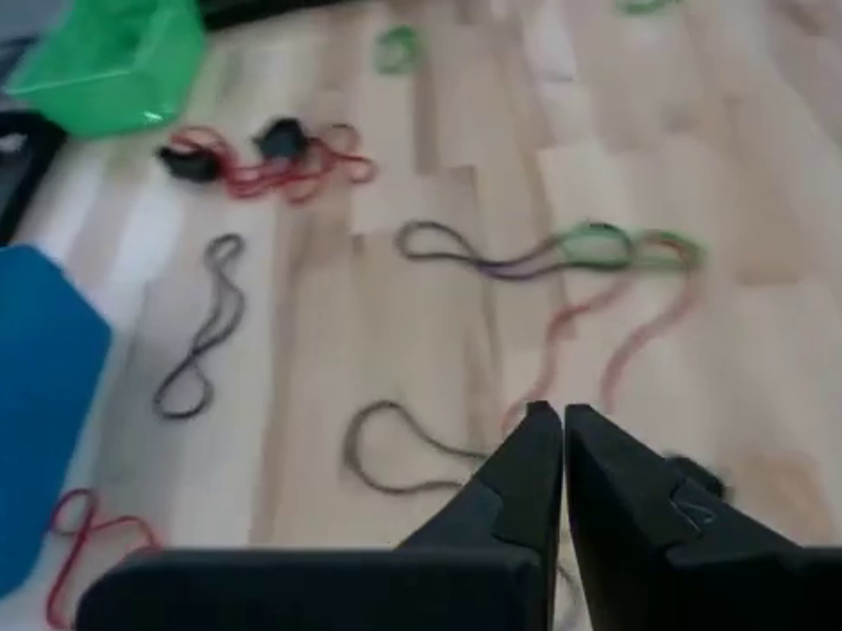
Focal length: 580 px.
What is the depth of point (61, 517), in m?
0.300
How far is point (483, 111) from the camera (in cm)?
42.8
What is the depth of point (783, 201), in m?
0.337
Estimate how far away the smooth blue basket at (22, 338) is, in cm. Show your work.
True span ≈ 18.0 cm
Opposite edges: (21, 247), (21, 583)
Apparent span = 583 - 247 = 336 px
Distance from the camera = focal length · true span / apparent span = 580 · 18.0 / 336 = 31.1 cm
